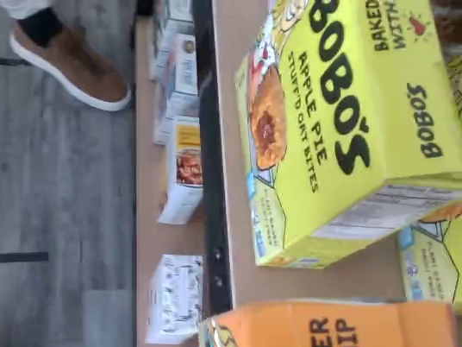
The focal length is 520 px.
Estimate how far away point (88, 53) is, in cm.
114.6
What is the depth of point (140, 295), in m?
0.986
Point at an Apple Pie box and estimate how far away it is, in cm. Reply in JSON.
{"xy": [350, 124], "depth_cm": 24.3}
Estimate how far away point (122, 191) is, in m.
1.130
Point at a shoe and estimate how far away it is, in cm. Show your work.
Position in the image: (87, 77)
Edges: (59, 81), (86, 44)
Size in pixels = √((86 - 59)² + (81 - 44)²) = 46 px
Physical size ≈ 10.1 cm
Depth = focal length × physical size / size in pixels = 520 × 10.1 / 46 = 114.2 cm
